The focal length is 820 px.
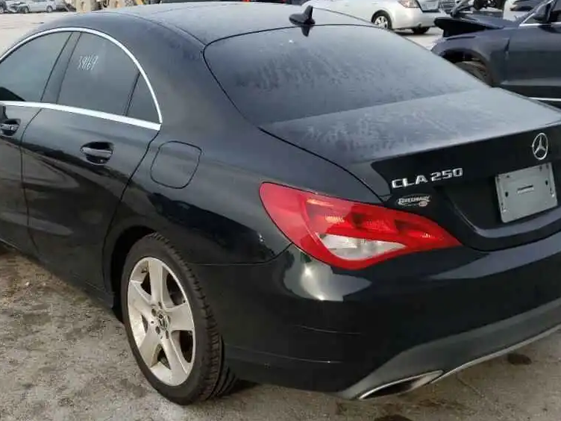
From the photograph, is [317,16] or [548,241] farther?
[317,16]

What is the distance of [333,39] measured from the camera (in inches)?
150

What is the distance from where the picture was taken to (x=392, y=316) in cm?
265

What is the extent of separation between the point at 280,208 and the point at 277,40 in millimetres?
1217

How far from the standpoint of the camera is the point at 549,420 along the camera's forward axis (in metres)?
3.16

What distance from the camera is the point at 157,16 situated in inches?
149

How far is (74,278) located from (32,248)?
18.7 inches

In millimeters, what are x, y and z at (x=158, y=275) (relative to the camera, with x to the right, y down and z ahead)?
(-487, 258, 3240)

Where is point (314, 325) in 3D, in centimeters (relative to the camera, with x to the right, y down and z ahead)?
(11, 38, 267)

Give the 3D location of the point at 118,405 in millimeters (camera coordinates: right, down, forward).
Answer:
(-672, 808, 3343)

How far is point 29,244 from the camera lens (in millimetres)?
4241

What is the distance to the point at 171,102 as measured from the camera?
3.31 metres

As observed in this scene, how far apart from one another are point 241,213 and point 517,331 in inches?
41.6

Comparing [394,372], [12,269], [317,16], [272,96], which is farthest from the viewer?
[12,269]

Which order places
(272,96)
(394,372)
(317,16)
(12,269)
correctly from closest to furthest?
(394,372) → (272,96) → (317,16) → (12,269)

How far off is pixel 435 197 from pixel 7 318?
255cm

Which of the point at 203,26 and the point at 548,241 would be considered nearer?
the point at 548,241

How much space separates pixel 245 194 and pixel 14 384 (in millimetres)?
1509

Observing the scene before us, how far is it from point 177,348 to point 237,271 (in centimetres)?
62

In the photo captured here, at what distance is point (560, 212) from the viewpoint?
3.11 m

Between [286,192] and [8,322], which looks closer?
[286,192]

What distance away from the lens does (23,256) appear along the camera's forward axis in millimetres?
4494

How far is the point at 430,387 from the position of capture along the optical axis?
11.3 ft
